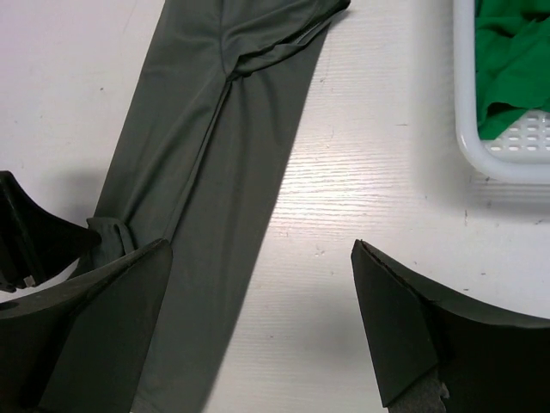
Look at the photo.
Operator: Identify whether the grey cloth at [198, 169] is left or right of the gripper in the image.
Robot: Left.
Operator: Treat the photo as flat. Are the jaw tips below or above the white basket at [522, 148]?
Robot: Below.
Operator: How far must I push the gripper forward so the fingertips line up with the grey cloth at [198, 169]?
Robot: 19.1 cm.
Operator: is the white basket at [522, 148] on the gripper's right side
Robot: Yes.
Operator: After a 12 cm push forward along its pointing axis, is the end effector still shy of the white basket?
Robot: Yes.
